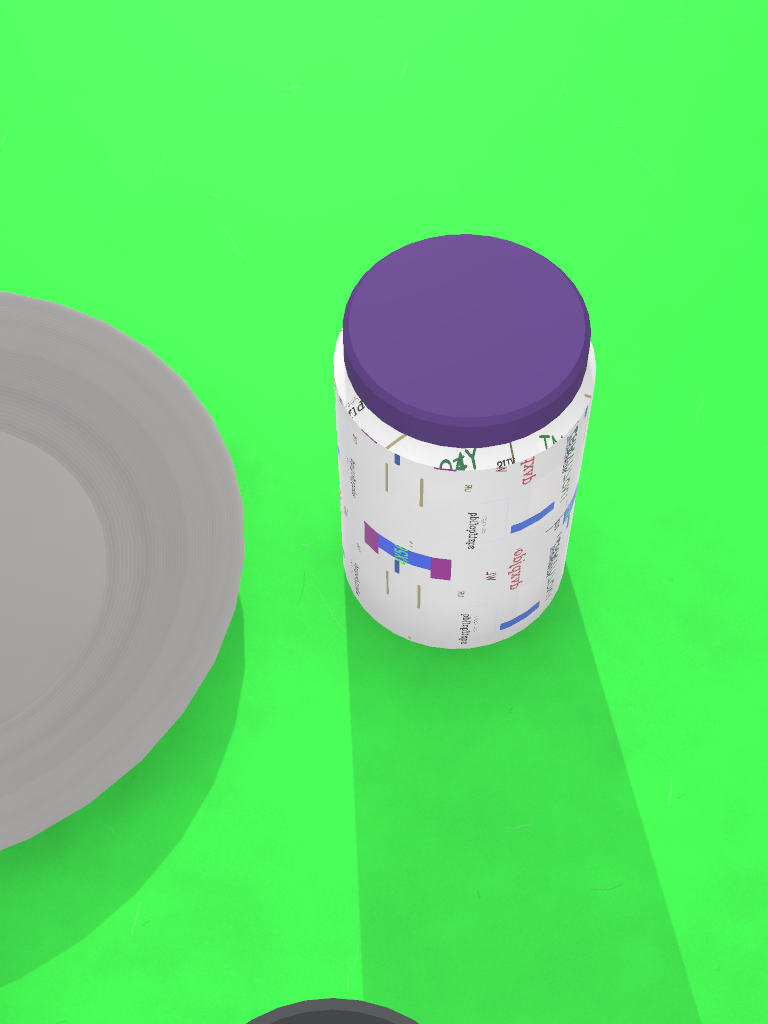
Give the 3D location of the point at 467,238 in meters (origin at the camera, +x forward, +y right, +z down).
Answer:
(0.531, 0.027, -0.088)

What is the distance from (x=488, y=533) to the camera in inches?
21.18

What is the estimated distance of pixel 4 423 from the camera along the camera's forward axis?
2.167ft

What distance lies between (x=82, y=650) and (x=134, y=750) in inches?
2.30

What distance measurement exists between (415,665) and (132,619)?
0.347 feet

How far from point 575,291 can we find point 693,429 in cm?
16.2

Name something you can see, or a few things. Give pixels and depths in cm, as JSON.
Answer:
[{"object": "jar", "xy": [460, 436], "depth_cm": 49.7}]

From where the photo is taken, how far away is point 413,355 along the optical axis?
505 millimetres

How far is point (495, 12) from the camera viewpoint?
800 millimetres

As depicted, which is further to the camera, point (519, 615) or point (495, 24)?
point (495, 24)

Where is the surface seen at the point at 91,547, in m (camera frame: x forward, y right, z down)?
(0.630, -0.112, 0.014)

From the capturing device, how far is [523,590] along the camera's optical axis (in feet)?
1.905

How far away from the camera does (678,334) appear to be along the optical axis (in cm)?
69.0

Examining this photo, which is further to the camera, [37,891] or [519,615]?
[519,615]

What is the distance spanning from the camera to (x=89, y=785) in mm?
556

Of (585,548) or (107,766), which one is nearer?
(107,766)

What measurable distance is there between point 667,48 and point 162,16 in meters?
0.244

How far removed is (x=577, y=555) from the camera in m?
0.631
